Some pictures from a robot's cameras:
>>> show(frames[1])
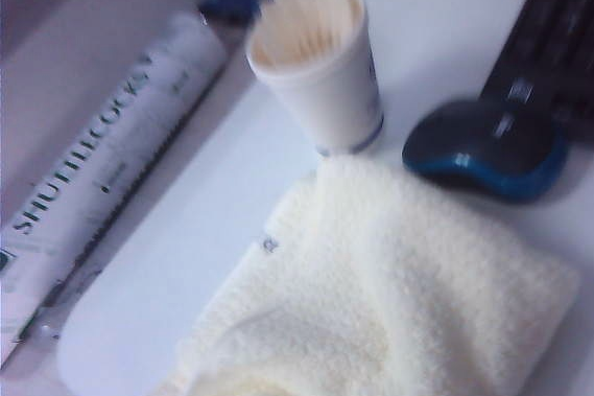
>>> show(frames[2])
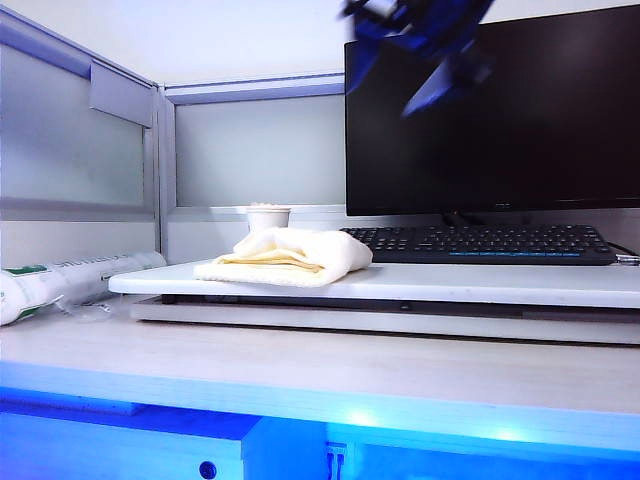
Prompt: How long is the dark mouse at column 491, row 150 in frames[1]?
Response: roughly 9.0 cm

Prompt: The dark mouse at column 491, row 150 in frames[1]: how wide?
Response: roughly 5.7 cm

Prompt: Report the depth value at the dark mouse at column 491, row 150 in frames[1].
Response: roughly 26.7 cm

